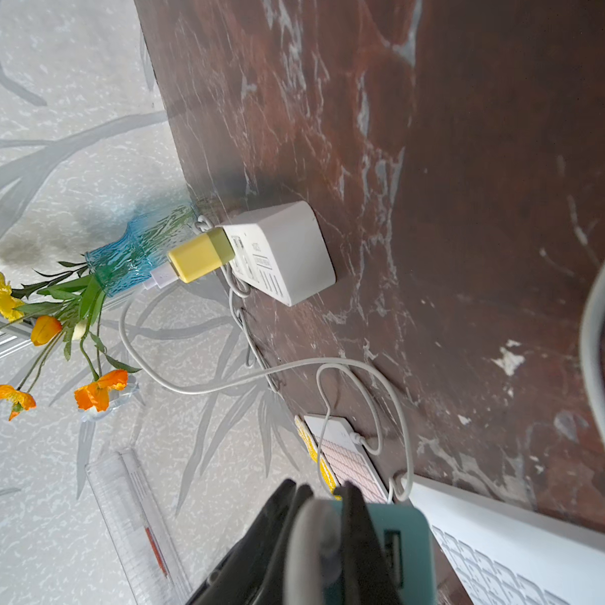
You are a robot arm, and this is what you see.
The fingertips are 3 inches off the work surface.
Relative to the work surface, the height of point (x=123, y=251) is 5 inches.
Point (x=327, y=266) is 0 inches above the work surface.
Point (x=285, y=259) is 1 inch above the work surface.
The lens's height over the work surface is 3 inches.
